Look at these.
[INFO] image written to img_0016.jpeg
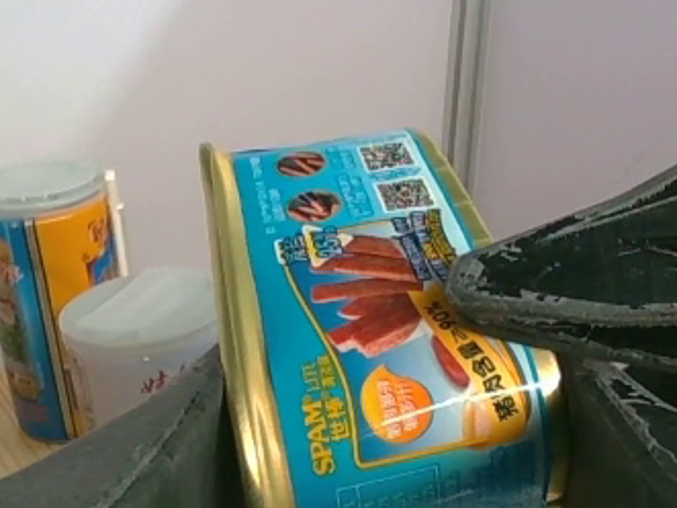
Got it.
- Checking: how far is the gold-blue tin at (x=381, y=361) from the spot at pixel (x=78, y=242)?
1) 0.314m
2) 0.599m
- 1)
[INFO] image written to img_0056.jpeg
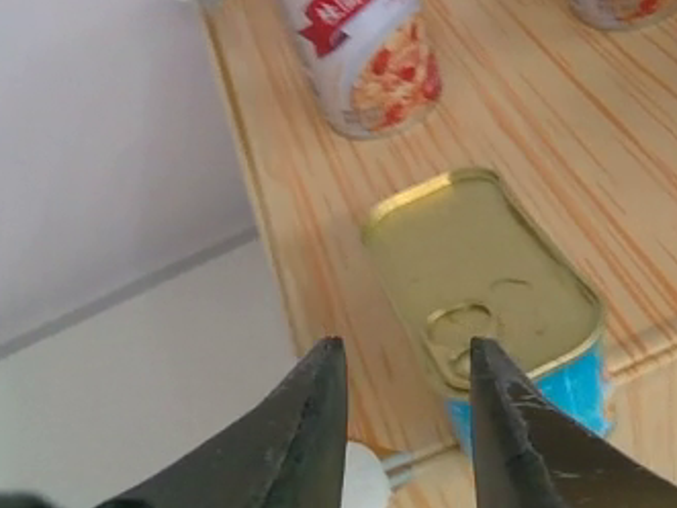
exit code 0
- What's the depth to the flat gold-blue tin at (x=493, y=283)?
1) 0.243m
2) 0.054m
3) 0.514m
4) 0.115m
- 1)
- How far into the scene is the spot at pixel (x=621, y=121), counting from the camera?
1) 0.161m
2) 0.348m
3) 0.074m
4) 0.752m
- 2)
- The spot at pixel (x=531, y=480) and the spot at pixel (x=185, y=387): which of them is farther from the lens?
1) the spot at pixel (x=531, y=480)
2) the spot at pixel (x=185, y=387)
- 2)
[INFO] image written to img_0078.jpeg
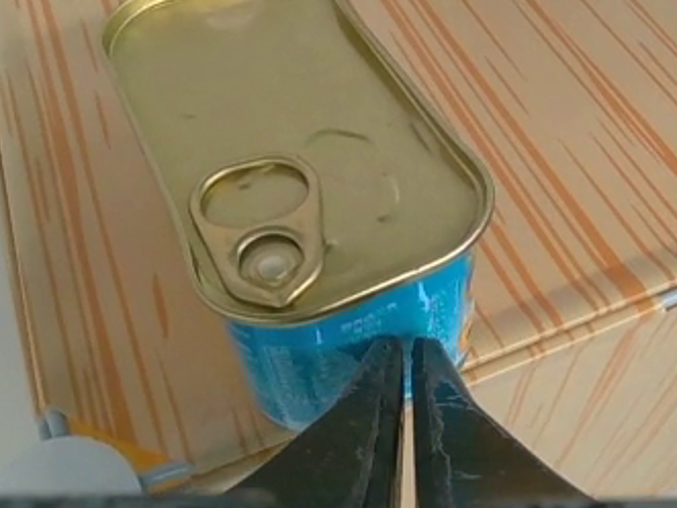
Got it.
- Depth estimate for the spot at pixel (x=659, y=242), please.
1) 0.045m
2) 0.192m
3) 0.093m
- 2)
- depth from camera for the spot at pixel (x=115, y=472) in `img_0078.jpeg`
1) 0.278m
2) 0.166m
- 2)
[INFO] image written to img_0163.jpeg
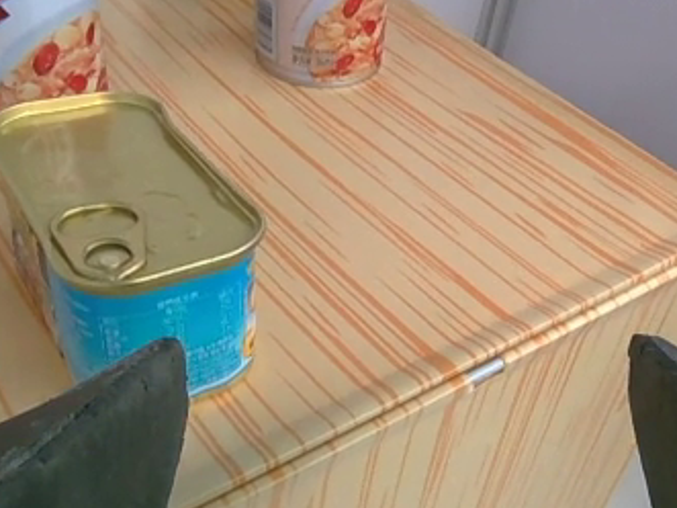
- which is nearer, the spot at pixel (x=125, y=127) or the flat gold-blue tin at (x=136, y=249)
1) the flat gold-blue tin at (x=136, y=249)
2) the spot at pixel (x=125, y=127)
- 1)
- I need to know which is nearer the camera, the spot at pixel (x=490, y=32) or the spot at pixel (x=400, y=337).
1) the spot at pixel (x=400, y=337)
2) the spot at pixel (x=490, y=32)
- 1)
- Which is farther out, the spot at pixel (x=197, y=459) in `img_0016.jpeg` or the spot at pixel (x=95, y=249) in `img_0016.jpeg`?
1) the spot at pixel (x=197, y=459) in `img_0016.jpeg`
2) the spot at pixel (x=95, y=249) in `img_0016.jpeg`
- 2)
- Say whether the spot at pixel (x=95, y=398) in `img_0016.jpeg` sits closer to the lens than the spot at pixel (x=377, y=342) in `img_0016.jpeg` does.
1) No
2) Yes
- 1)
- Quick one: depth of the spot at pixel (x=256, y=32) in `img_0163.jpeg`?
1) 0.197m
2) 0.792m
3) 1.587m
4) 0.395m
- 4)
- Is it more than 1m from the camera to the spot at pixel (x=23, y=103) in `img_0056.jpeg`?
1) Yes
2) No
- 2)
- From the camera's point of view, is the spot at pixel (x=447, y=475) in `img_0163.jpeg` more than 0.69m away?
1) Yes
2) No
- 2)
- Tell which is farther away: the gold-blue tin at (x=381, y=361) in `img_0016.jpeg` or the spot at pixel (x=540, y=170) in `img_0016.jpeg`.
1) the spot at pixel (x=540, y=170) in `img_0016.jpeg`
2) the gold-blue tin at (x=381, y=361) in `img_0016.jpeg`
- 1)
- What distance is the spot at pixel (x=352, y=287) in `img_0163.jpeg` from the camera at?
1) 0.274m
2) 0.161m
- 1)
